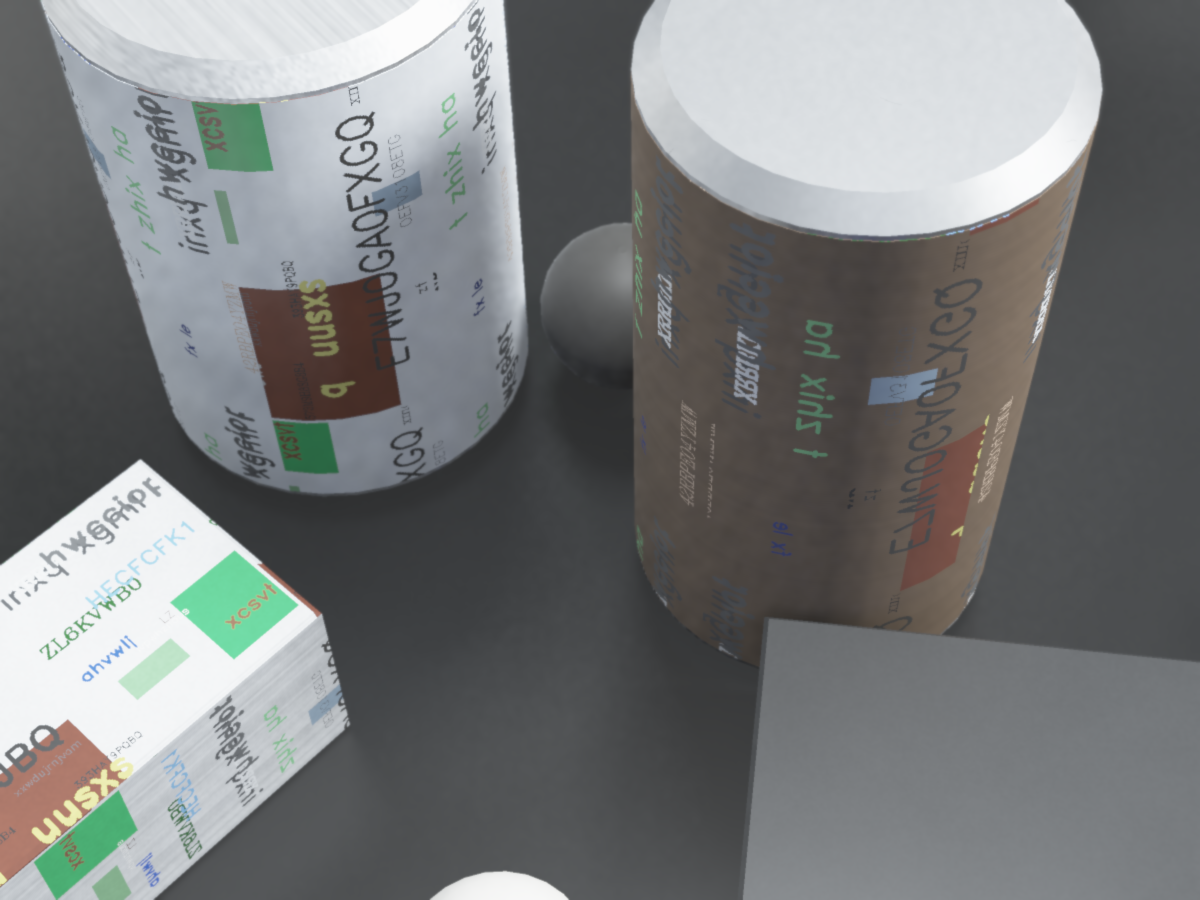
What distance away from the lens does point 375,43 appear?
28.8 cm

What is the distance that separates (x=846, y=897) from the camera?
0.958ft

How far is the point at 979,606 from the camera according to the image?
0.354 meters

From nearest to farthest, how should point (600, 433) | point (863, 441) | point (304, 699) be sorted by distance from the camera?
point (863, 441) < point (304, 699) < point (600, 433)

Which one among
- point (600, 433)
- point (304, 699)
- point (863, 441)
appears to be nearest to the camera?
point (863, 441)

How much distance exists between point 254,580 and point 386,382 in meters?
0.048

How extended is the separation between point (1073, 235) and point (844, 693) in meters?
0.143

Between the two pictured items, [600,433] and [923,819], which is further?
[600,433]

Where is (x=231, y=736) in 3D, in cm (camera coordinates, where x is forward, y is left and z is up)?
(31.1, 6.0, -4.7)

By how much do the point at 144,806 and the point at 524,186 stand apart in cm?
17.5

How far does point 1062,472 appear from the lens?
372 millimetres

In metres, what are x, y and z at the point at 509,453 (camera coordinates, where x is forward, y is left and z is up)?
(0.377, 0.018, -0.001)

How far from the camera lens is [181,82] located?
286mm

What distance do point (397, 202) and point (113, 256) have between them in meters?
0.123

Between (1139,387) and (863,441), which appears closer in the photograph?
(863,441)

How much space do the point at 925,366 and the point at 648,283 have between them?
0.145ft

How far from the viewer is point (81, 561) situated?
0.317 metres

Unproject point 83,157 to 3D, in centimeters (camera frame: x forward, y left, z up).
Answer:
(43.0, 11.7, 6.6)

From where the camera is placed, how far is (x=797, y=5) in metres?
0.272

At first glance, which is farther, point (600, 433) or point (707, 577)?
point (600, 433)

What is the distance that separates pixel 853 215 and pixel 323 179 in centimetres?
9.3

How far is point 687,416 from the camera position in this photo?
11.74 inches

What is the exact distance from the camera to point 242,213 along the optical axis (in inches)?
12.02
